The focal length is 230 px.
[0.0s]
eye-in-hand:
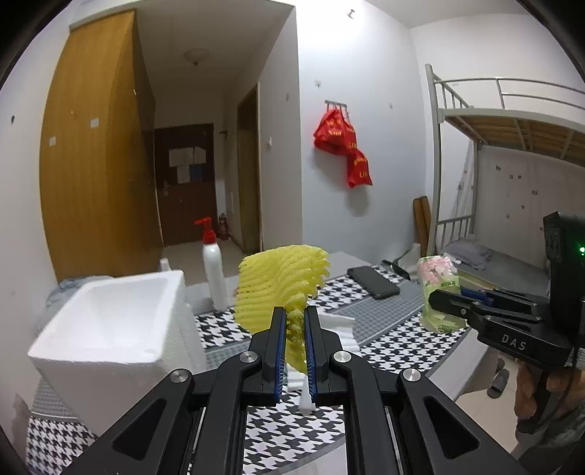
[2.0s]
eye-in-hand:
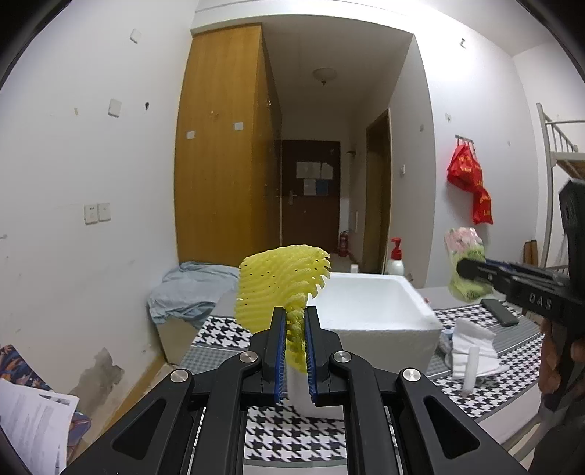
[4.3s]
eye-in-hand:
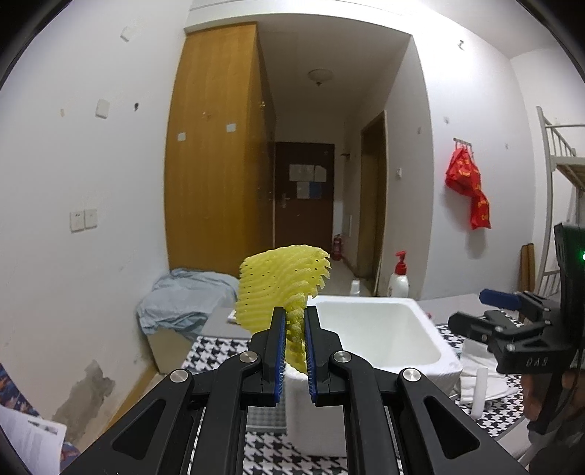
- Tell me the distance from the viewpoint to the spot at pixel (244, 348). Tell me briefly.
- Roughly 0.43 m.
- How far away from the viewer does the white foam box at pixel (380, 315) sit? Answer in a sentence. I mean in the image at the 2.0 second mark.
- The depth is 0.35 m.
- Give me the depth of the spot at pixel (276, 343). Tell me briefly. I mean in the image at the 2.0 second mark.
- 0.08 m, roughly.
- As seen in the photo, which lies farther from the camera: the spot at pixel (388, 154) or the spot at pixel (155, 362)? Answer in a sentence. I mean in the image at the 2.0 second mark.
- The spot at pixel (388, 154) is the more distant one.
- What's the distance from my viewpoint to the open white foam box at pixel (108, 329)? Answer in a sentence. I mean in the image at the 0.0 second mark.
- The depth is 0.23 m.
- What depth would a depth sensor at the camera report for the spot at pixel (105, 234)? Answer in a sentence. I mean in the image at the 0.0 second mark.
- It's roughly 1.06 m from the lens.
